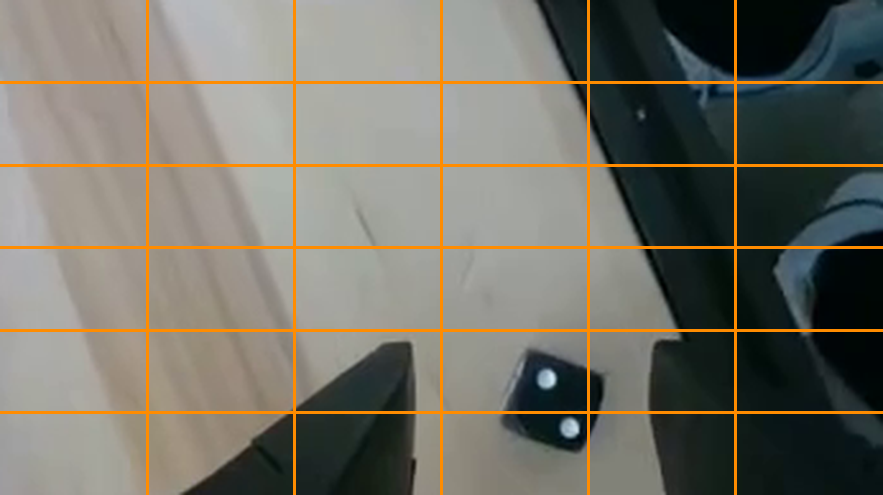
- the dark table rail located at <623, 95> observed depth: 15 cm.
